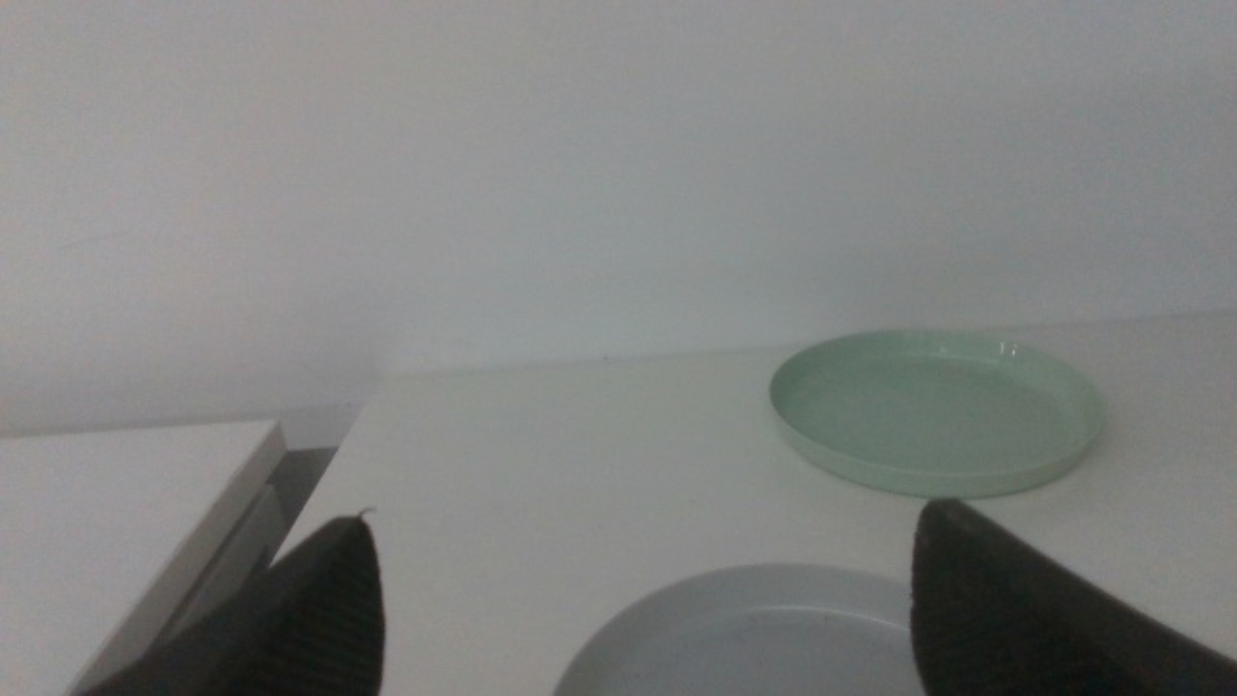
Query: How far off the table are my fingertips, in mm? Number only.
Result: 190
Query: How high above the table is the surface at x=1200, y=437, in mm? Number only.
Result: 0
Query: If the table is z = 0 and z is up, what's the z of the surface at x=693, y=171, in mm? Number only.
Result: 135
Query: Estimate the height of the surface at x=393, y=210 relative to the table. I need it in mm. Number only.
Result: 126
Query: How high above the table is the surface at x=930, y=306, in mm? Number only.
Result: 21
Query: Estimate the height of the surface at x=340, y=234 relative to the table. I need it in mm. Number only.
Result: 112
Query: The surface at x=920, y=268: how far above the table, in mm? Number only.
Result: 51
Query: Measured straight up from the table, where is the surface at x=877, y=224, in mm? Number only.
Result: 86
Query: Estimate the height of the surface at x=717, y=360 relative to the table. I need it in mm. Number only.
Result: 0
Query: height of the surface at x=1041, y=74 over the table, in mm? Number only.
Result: 177
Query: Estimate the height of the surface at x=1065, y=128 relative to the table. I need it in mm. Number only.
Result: 141
